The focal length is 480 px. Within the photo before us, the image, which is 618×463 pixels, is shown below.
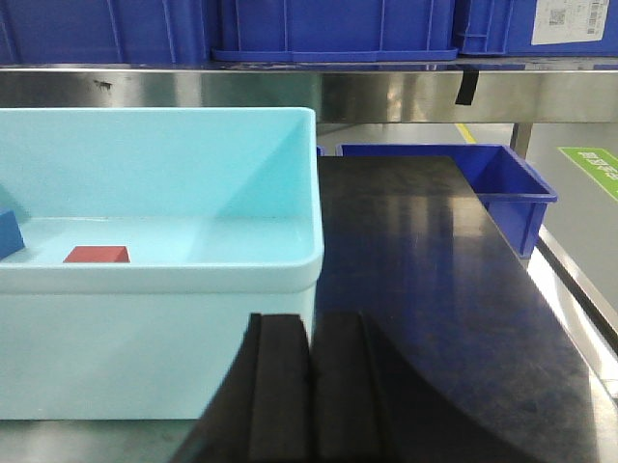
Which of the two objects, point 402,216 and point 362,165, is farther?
point 362,165

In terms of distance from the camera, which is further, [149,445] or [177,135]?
[177,135]

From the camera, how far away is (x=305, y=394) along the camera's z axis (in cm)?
8.6

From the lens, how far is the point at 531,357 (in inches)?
11.13

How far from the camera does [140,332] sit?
21.0 cm

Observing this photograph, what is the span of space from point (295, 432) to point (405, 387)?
21mm

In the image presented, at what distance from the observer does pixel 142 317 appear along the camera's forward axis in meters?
0.206

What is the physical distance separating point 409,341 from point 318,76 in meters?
0.328

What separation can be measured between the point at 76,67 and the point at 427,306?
0.470m

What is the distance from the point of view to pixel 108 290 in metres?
0.197

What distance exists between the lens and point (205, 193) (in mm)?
417

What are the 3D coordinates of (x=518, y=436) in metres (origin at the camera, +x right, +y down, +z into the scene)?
(0.102, 0.108, 0.235)

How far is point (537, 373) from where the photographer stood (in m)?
0.271

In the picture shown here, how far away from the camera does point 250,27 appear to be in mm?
679

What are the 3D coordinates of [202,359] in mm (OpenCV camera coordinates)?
(-48, 65, 218)

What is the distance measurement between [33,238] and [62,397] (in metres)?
0.210

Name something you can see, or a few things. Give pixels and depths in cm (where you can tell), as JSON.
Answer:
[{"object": "light-blue bin", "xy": [289, 264], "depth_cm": 19.5}, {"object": "red cube", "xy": [98, 255], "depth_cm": 29.8}, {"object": "blue block", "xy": [11, 235]}]

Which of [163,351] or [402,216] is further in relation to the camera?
[402,216]
